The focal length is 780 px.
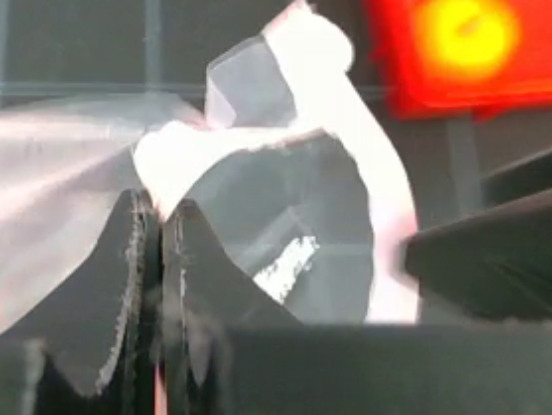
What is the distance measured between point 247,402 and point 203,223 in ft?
0.315

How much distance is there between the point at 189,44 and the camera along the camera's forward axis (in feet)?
1.734

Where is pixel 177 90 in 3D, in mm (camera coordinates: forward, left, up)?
(519, 67, 79)

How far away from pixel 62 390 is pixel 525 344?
2.3 centimetres

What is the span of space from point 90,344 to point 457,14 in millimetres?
470

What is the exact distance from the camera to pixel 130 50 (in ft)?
1.700

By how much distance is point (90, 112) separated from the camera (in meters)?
0.503

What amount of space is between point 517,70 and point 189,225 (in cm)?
49.2

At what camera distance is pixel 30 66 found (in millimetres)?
500

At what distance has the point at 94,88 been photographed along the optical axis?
507mm

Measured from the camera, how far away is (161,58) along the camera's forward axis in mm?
522

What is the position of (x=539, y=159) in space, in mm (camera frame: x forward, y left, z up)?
(283, -90, 17)

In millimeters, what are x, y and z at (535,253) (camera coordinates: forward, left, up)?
(218, -68, -11)

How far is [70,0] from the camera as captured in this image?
51.7 centimetres

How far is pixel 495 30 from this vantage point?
51.2 cm

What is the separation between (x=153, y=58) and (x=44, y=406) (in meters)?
0.502

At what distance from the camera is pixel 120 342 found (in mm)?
79
